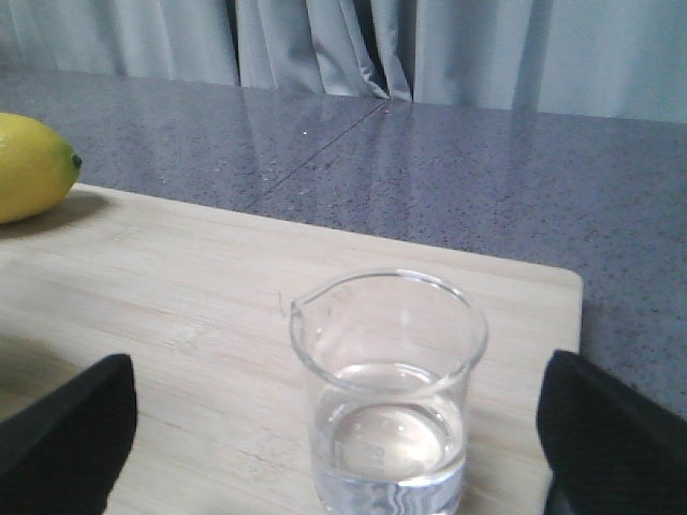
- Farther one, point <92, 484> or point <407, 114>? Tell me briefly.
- point <407, 114>
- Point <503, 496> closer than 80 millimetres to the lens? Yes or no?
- no
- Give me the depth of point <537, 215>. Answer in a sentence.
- That's 346 millimetres.
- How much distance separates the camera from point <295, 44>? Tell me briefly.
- Somewhere near 618 millimetres.
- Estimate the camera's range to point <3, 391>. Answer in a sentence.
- That's 191 millimetres.
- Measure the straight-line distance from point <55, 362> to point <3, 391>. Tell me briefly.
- Looks like 19 millimetres.
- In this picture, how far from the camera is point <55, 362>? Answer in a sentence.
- That's 205 millimetres.
